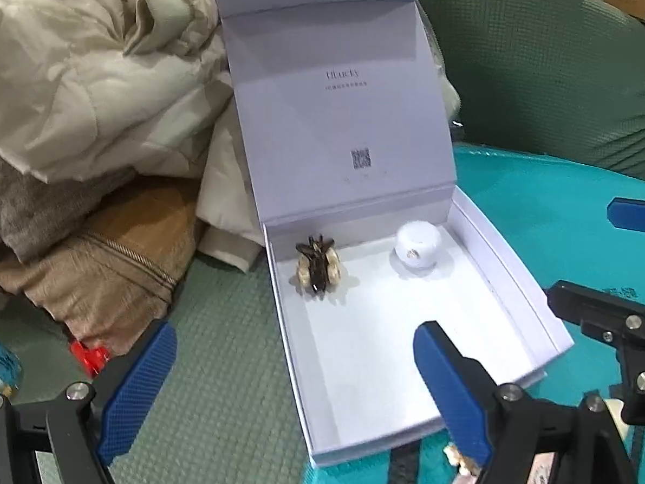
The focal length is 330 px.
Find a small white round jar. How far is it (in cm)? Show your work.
Pixel: (418, 244)
Endpoints: (418, 220), (418, 271)
Apparent span = 271 − 220 = 51 px
True span ≈ 5.2 cm
Distance from the camera = focal length × true span ÷ apparent span = 330 × 5.2 ÷ 51 = 33.6 cm
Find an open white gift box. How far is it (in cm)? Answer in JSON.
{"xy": [361, 358], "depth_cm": 26.9}
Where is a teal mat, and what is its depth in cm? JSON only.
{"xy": [551, 217], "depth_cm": 36.0}
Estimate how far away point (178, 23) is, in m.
0.269
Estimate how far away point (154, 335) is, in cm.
9.8
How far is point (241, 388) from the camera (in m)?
0.267
